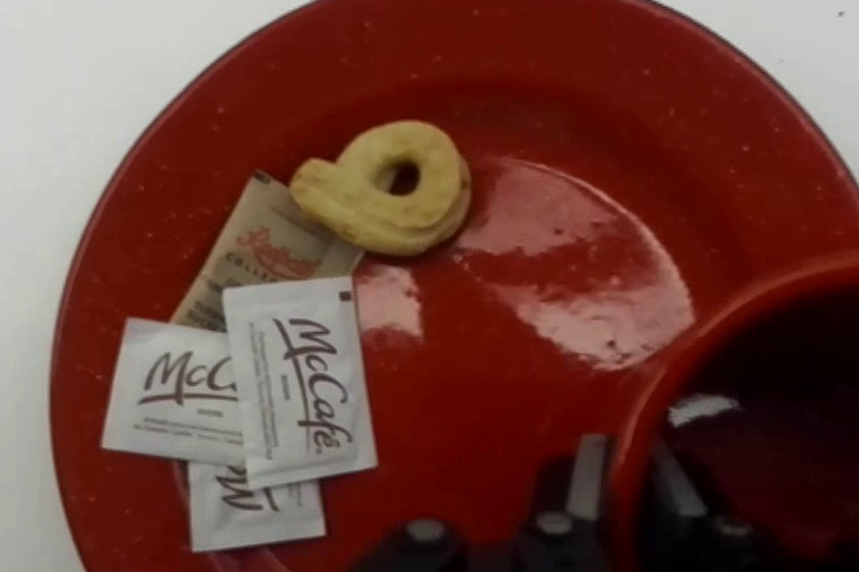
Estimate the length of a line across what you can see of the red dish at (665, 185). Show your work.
Real span ~ 24.5 cm
Edges: (71, 527), (705, 30)
Span in pixels = sqrt((705 - 71)**2 + (527 - 30)**2) = 806 px
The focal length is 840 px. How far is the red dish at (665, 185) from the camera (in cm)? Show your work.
Depth = focal length * real span / span in pixels = 840 * 24.5 / 806 = 25.5 cm
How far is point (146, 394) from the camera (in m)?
0.264
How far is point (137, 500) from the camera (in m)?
0.265
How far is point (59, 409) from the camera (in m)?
0.262
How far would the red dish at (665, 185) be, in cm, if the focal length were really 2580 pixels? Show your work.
Depth = focal length * real span / span in pixels = 2580 * 24.5 / 806 = 78.4 cm
